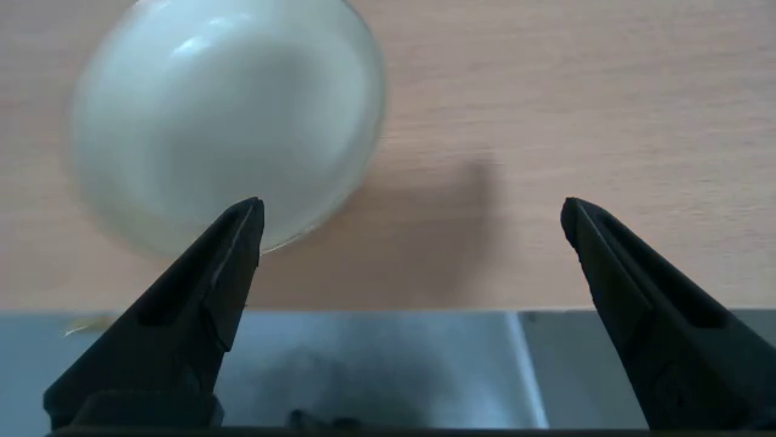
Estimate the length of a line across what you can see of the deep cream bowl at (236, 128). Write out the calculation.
Physical span ≈ 14.9 cm
Edge pixels: (72, 128), (378, 128)
Span in pixels = 378 − 72 = 306 px
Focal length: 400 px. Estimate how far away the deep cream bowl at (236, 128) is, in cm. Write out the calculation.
Distance from the camera = focal length × physical span ÷ span in pixels = 400 × 14.9 ÷ 306 = 19.5 cm
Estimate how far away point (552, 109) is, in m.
0.183
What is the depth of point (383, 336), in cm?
87.5
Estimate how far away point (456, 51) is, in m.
0.196
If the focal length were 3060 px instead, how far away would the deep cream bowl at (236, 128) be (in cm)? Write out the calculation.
Distance from the camera = focal length × physical span ÷ span in pixels = 3060 × 14.9 ÷ 306 = 149.0 cm
